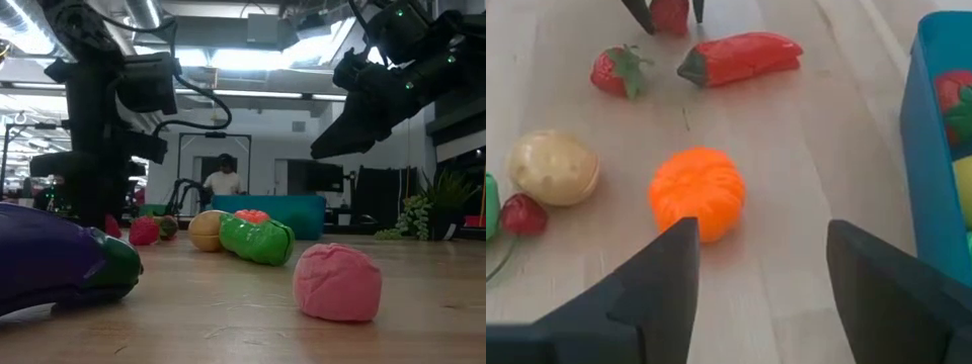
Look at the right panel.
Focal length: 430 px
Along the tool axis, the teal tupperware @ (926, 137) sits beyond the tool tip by 109 millimeters.
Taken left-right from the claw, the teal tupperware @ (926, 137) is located 89 millimeters to the right.
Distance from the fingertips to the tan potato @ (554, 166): 164 millimeters.
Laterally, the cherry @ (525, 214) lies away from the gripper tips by 120 millimeters to the left.
